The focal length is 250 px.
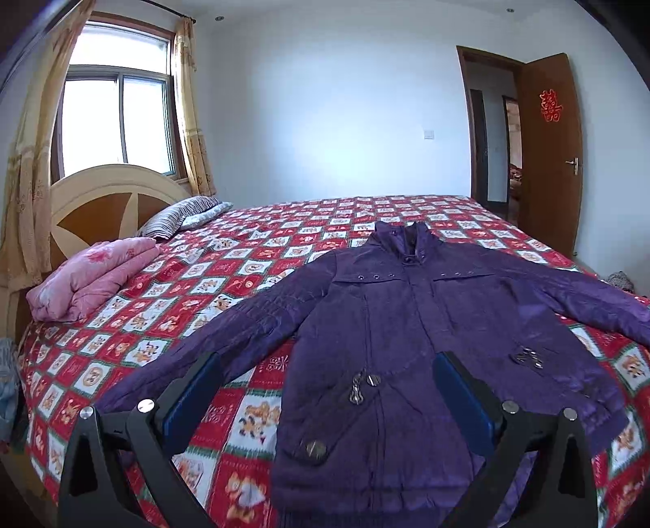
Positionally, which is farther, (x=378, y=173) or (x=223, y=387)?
(x=378, y=173)

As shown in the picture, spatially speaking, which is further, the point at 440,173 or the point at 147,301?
the point at 440,173

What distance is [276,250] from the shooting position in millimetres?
742

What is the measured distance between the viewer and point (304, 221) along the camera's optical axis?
0.994m

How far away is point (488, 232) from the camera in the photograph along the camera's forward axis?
2.239 feet

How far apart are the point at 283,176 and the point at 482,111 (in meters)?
3.427

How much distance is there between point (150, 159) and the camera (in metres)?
1.396

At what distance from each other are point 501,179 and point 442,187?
2.343m

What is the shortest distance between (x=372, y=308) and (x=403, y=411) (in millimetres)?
191

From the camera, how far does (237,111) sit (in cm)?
191.3

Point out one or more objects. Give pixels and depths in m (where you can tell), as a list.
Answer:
- headboard (102, 202)
- large purple padded jacket (406, 325): 0.339 m
- open door (549, 150)
- striped pillow (183, 215): 1.243 m
- folded pink quilt (94, 280)

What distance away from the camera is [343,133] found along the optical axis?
1986mm

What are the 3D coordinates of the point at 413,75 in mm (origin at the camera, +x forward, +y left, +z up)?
(1619, -791, 1875)

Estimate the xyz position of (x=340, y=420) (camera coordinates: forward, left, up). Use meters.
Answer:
(0.210, -0.013, -0.132)

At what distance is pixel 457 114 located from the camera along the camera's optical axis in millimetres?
1738

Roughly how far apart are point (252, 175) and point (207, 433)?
239.9 cm

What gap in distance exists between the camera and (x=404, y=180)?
2121 mm

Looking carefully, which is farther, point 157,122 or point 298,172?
point 298,172
